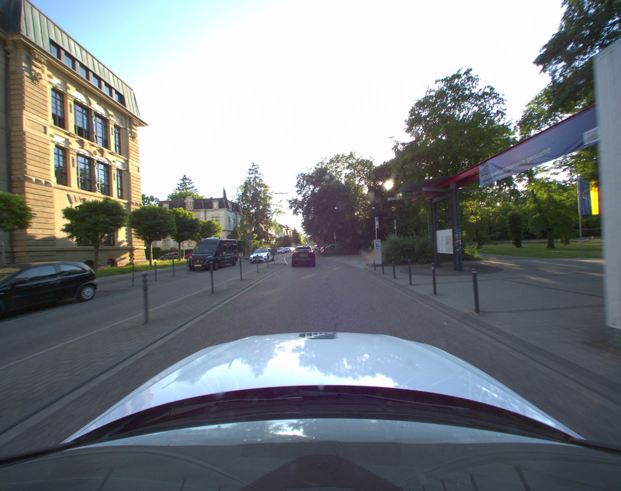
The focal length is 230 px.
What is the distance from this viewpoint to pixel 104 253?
22.0m

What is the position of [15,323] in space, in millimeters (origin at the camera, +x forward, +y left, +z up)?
(5727, 7381, -1936)

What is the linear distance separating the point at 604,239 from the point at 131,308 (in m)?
9.71

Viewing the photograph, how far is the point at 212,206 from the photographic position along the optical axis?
52.1 meters

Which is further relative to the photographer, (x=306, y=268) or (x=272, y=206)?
(x=272, y=206)

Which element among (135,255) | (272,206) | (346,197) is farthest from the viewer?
(272,206)

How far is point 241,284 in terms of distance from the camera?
9.36m

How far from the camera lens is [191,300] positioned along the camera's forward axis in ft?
22.0

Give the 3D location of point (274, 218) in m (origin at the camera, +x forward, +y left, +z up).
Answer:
(71.20, 12.47, 7.87)

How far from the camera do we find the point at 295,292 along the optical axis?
7.54m

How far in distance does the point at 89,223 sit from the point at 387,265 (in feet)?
71.5

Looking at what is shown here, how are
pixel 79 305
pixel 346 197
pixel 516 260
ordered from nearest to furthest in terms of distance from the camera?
pixel 79 305 → pixel 516 260 → pixel 346 197

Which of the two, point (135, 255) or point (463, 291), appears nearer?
point (463, 291)

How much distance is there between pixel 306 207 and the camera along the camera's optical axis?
31938 millimetres

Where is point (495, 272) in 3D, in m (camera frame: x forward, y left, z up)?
(9.84, -7.65, -1.18)

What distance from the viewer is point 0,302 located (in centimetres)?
601

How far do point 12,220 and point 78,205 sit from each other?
409 inches

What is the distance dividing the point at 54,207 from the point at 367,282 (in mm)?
24152

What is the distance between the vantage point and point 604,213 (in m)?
3.15

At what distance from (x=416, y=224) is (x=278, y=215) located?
55906mm

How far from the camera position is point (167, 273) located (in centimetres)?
1603

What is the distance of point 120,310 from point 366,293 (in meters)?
6.92

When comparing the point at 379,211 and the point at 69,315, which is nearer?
the point at 69,315
